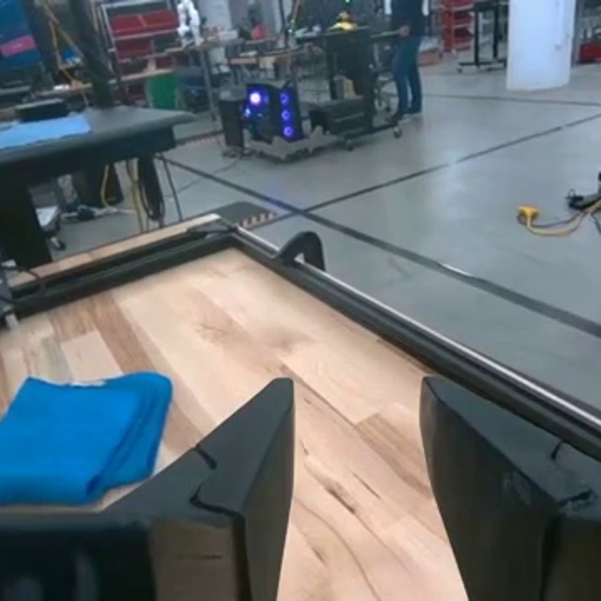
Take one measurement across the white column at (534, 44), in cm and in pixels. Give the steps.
True size: about 62.5 cm
Endpoints: (508, 43), (571, 46)
Size in the image = sqrt((571 - 508)^2 + (46 - 43)^2) = 63 px
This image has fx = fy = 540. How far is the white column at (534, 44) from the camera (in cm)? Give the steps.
Depth = focal length * true size / size in the image = 540 * 62.5 / 63 = 535.7 cm
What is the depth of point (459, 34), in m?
6.571
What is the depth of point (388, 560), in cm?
32.6
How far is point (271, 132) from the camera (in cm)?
499.4
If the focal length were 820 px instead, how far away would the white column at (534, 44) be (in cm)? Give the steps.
Depth = focal length * true size / size in the image = 820 * 62.5 / 63 = 813.5 cm
